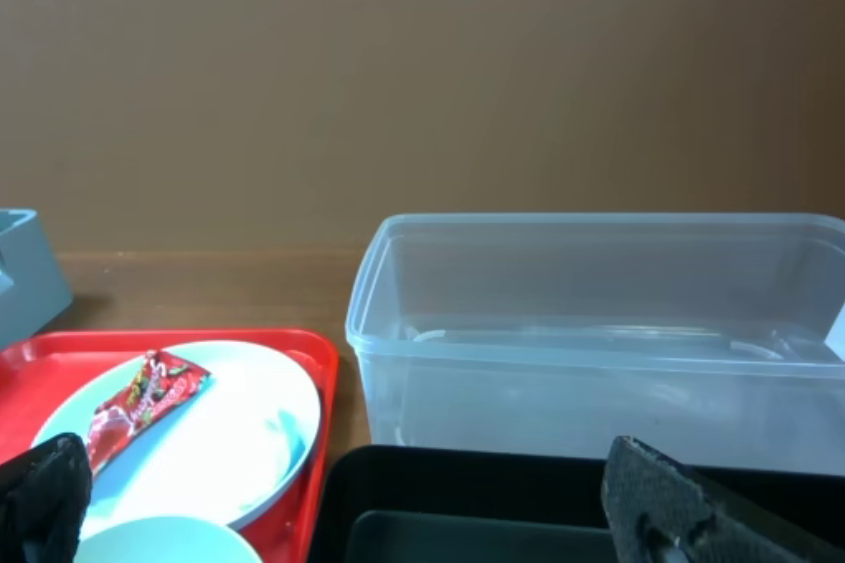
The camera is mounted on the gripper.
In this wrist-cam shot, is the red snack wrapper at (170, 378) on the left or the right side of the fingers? left
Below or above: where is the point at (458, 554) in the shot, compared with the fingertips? below
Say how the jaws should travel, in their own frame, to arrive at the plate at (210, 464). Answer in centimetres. left 8.7 cm, down 18.2 cm and forward 18.0 cm
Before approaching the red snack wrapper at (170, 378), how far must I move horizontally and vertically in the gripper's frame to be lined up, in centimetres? left 13.4 cm and down 17.4 cm
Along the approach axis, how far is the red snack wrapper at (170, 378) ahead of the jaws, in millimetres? 258 mm
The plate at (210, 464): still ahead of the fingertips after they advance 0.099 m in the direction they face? yes
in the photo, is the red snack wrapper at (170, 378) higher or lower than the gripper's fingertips higher
